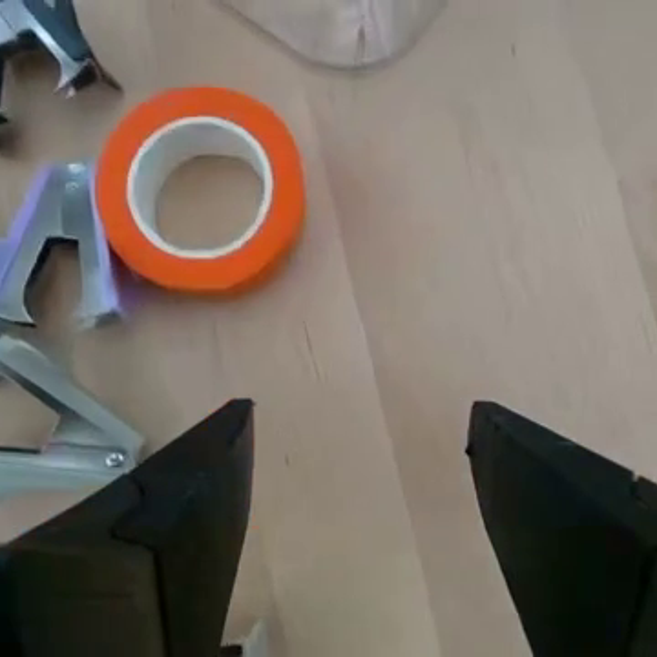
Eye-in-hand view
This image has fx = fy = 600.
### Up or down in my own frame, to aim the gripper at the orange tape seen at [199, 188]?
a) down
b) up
b

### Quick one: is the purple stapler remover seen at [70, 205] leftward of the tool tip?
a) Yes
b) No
a

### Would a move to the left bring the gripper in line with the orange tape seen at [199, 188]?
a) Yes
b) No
a

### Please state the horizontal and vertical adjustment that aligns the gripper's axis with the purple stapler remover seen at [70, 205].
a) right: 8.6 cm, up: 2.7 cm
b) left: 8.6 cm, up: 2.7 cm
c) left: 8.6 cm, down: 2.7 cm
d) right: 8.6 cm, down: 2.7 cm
b

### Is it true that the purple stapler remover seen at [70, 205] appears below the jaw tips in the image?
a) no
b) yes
a

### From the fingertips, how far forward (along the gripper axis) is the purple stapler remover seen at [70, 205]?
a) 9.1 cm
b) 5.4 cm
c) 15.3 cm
a

